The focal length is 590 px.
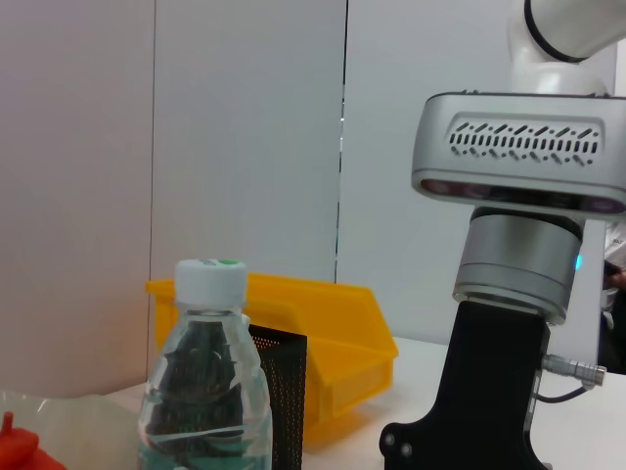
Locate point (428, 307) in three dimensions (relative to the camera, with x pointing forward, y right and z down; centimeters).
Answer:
(94.0, 19.2, 11.1)

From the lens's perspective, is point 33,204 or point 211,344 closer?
point 211,344

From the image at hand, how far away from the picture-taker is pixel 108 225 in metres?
0.63

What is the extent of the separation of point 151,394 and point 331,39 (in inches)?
32.27

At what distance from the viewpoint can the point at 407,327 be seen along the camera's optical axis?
959 millimetres

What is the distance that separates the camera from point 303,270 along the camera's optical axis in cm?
94.5

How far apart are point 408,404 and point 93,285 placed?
352 mm

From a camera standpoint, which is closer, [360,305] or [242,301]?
[242,301]

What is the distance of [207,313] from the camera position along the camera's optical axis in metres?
0.26

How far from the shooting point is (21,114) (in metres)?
0.55

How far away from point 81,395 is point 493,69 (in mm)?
701

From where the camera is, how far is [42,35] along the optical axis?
558mm

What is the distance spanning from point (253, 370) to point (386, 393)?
435 mm

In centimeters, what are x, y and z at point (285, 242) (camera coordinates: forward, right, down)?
(89.7, -3.3, 0.7)

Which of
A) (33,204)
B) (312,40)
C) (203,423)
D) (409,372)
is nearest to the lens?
(203,423)

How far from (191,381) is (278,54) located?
2.257 feet

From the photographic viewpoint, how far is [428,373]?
754 mm

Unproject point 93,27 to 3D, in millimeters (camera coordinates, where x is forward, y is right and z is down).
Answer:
(604, -214, -210)

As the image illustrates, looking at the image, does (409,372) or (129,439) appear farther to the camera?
(409,372)

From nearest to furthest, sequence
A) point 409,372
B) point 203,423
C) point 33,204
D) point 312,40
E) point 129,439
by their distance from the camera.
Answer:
point 203,423, point 129,439, point 33,204, point 409,372, point 312,40

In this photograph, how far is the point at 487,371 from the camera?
31.1 cm

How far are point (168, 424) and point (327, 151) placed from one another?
77.1 cm

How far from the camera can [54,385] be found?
59.0cm
